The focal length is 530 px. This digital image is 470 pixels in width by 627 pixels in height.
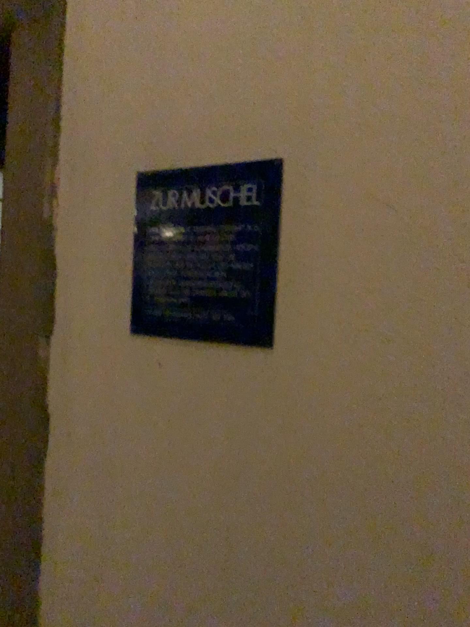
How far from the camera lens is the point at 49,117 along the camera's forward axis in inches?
41.8

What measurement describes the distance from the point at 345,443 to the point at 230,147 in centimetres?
47

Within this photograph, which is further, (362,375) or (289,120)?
(289,120)

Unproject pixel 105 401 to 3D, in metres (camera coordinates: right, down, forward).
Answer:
(-0.23, 0.17, 0.95)

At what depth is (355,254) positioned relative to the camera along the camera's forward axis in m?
0.72

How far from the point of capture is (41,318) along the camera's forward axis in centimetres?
103

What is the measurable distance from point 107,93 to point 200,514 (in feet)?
2.44

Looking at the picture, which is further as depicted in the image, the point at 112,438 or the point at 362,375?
the point at 112,438

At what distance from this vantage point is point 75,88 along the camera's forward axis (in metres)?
0.99

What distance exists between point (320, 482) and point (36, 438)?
1.99 ft

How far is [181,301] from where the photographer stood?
2.82ft

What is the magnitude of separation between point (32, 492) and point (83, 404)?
27cm

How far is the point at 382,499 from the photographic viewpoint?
0.69m

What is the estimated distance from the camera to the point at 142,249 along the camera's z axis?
35.6 inches

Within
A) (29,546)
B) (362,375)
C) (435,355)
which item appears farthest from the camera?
(29,546)

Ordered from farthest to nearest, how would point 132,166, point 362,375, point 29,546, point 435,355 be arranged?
point 29,546, point 132,166, point 362,375, point 435,355

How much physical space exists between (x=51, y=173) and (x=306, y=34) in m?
0.55

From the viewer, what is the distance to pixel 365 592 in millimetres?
698

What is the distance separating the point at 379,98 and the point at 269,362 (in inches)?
15.5

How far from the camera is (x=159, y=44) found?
891 millimetres

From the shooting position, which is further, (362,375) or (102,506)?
(102,506)

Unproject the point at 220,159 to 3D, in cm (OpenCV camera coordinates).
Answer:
(-2, -23, 82)

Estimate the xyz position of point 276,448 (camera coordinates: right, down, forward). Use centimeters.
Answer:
(6, 21, 77)
